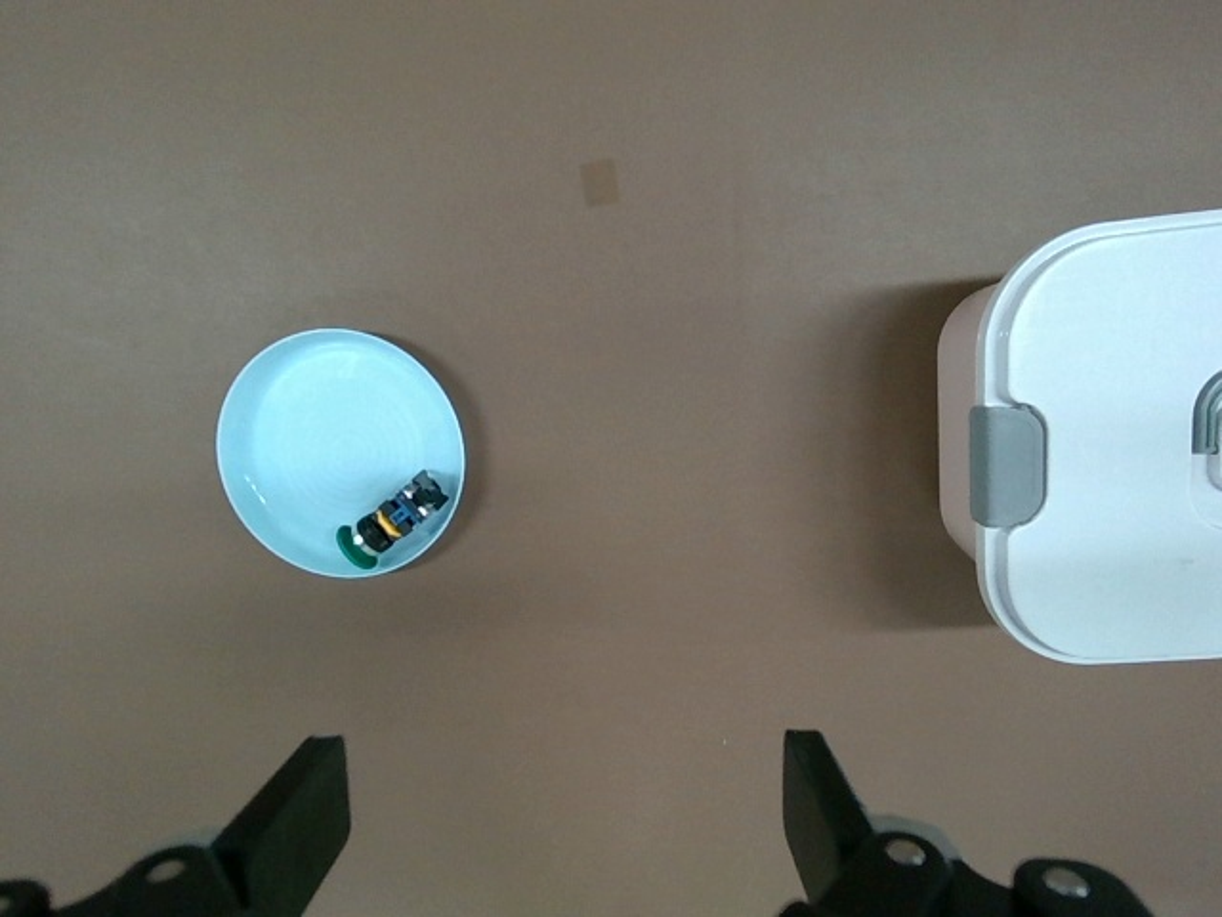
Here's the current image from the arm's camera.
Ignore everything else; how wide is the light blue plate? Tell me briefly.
Around 0.186 m, I'd say.
